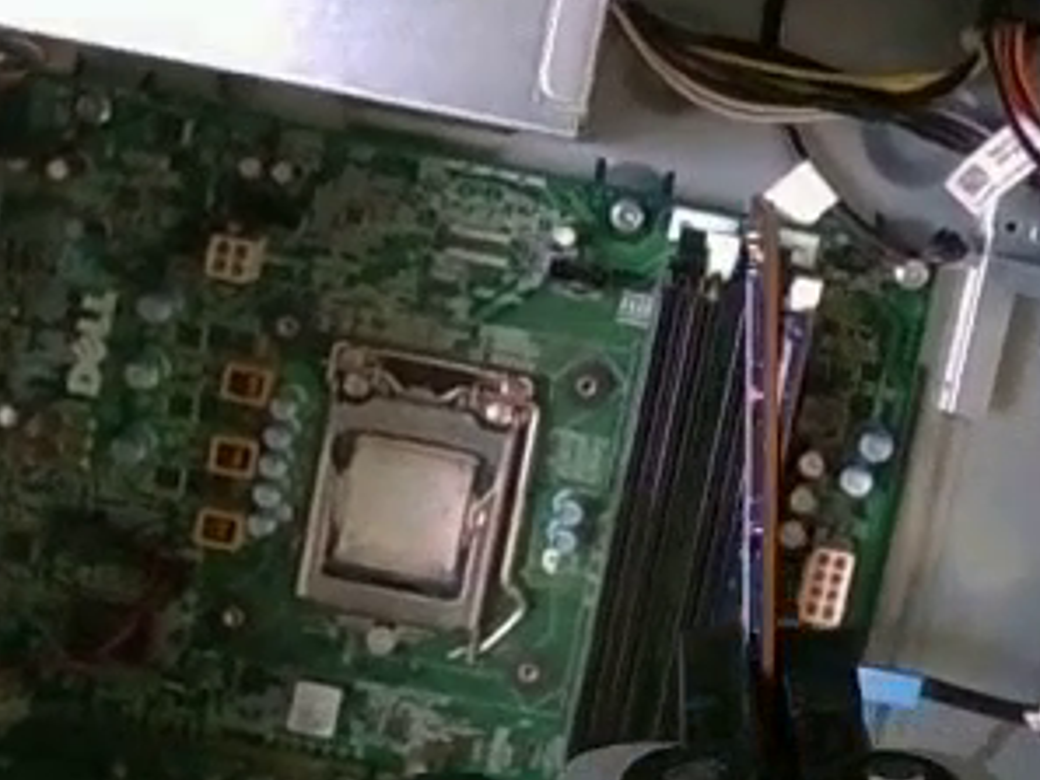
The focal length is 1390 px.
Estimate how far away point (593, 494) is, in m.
0.349
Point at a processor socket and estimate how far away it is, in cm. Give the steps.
Pixel: (428, 435)
Opposite edges: (396, 624), (437, 358)
Size in the image = √((437 − 396)² + (624 − 358)²) = 269 px
True size ≈ 6.7 cm
Depth = focal length × true size ÷ size in the image = 1390 × 6.7 ÷ 269 = 34.6 cm
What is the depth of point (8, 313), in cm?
33.9
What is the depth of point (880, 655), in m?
0.368
